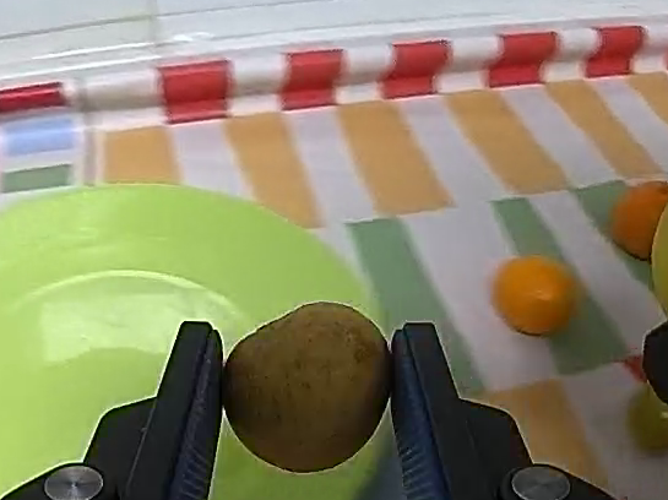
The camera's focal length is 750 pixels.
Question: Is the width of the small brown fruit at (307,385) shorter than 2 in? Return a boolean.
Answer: True

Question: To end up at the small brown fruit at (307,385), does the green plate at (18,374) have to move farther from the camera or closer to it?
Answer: closer

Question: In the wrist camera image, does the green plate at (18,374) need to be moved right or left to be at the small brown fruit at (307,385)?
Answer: right

